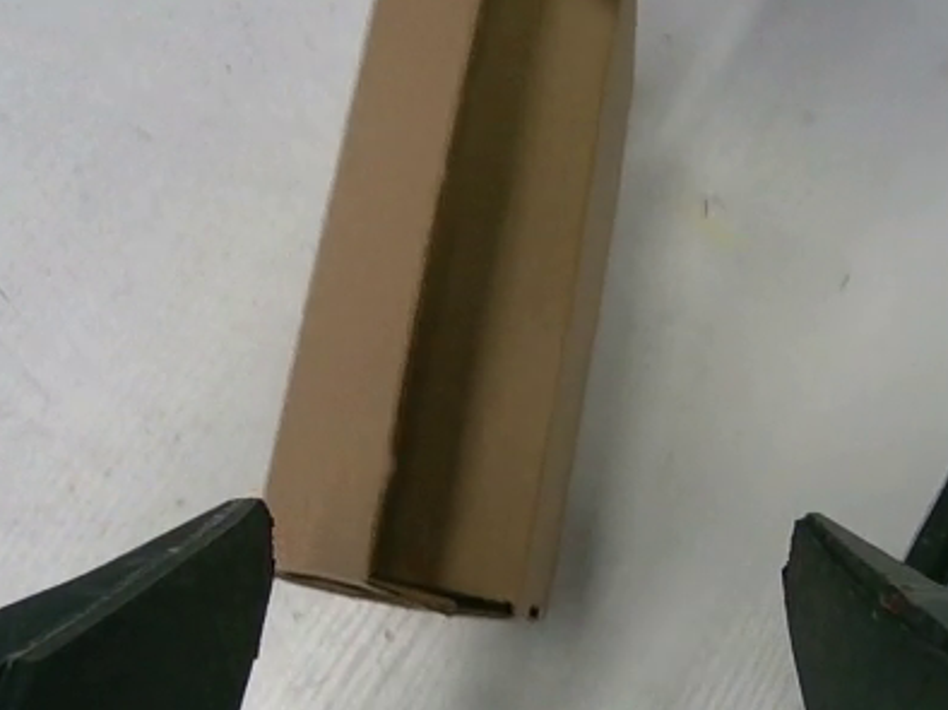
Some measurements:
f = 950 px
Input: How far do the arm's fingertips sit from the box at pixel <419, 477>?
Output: Approximately 4.7 cm
